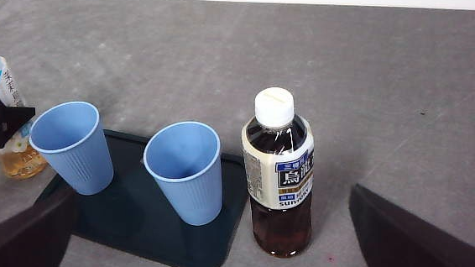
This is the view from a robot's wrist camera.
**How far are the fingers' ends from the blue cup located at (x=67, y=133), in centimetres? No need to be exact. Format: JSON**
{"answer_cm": 42}

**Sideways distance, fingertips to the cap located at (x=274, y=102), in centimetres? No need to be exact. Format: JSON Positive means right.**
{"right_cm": 5}

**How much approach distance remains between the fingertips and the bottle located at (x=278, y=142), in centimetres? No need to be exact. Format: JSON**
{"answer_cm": 17}

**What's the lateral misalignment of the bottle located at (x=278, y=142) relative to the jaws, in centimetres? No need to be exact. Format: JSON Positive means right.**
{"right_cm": 5}

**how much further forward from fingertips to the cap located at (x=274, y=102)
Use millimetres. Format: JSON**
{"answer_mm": 173}

